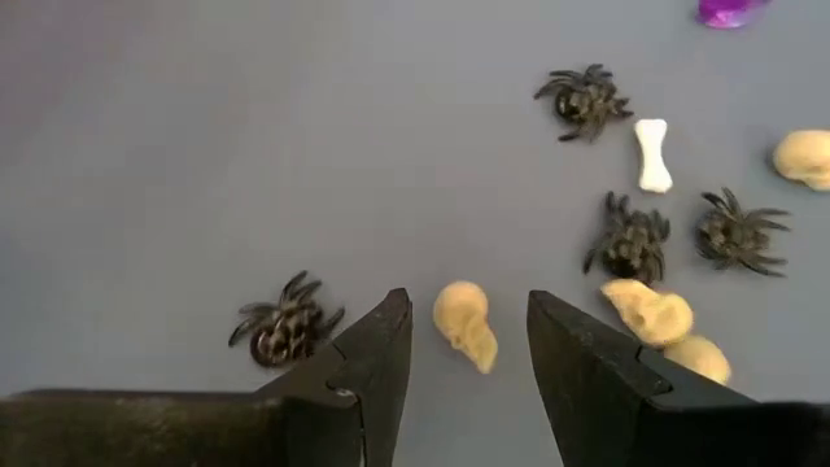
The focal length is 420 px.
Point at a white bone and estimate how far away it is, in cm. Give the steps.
Position in the image: (654, 155)
Opposite edges: (649, 118), (656, 192)
Size in pixels = √((656 - 649)² + (192 - 118)²) = 74 px
Real size ≈ 2.6 cm
Depth = focal length · real size / size in pixels = 420 · 2.6 / 74 = 14.8 cm
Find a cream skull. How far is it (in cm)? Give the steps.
Position in the image: (463, 323)
Opposite edges: (441, 334), (488, 323)
Size in pixels = √((488 - 441)² + (334 - 323)²) = 48 px
Real size ≈ 1.3 cm
Depth = focal length · real size / size in pixels = 420 · 1.3 / 48 = 11.4 cm
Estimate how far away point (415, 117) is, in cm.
13.9
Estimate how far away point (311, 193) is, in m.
0.131
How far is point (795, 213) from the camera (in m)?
0.140
